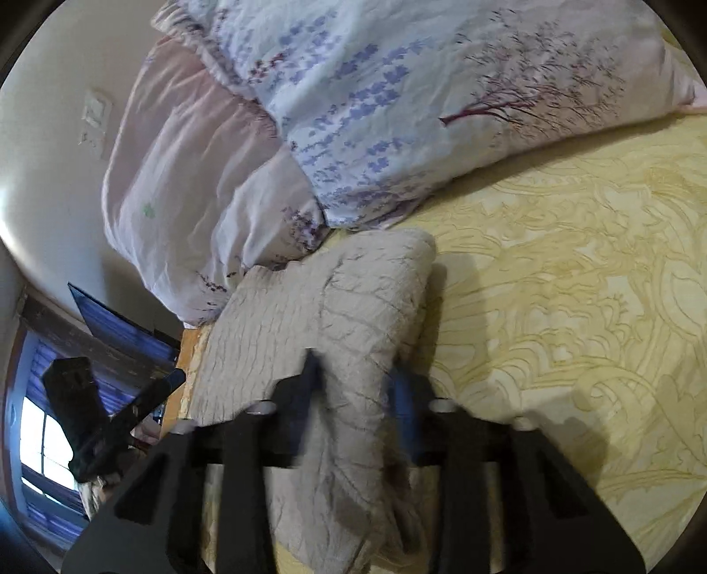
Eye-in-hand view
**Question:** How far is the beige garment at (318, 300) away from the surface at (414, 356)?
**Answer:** 7 cm

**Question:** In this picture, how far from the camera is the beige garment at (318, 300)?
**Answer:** 16 cm

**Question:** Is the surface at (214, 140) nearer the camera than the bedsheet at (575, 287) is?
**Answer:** Nope

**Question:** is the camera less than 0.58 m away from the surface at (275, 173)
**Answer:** Yep

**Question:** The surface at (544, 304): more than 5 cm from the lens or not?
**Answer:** Yep

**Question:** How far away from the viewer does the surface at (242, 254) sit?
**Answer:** 31 cm

